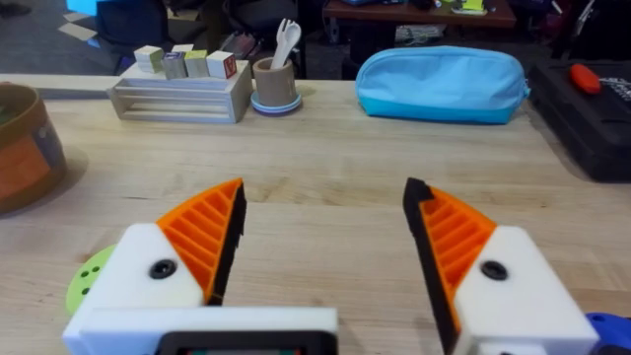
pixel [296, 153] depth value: 47.6 cm
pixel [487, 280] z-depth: 11.4 cm
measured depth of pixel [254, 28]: 232.6 cm
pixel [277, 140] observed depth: 49.8 cm
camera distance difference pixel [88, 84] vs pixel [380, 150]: 16.1 cm
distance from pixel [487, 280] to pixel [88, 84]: 72.7 cm
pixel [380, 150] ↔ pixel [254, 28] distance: 211.5 cm
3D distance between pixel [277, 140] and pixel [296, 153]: 4.0 cm
